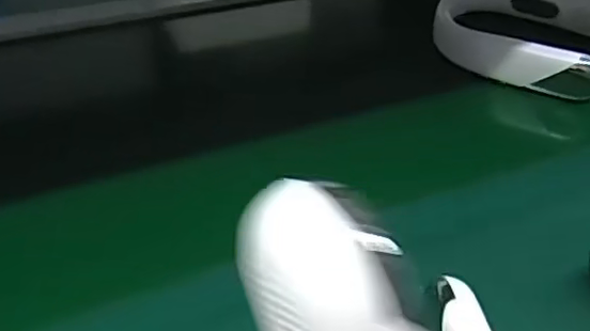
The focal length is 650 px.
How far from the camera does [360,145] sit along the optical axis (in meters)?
0.690

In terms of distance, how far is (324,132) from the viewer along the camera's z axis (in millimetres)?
696

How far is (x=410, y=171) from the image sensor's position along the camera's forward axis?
2.209 feet

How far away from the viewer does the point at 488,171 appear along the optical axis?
660 mm

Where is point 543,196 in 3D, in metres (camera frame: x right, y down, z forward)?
(0.241, 0.029, 0.626)

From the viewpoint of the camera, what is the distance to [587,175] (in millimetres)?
618

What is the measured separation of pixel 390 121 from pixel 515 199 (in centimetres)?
16.3

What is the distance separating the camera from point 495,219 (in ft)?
2.104

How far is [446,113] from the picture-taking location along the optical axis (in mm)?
738

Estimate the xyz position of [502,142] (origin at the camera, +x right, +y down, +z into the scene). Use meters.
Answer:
(0.224, -0.026, 0.691)

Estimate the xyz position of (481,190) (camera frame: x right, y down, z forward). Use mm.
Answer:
(189, 24, 653)

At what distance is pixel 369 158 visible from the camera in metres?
0.684

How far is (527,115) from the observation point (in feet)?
2.344
